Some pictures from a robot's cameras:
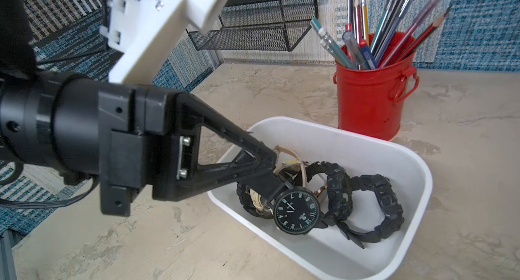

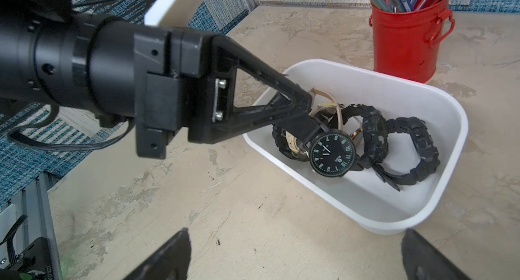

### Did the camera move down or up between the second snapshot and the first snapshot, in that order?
Up

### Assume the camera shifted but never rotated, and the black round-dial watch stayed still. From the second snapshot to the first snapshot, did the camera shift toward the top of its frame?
Yes

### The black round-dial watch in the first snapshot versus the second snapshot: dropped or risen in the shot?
Dropped

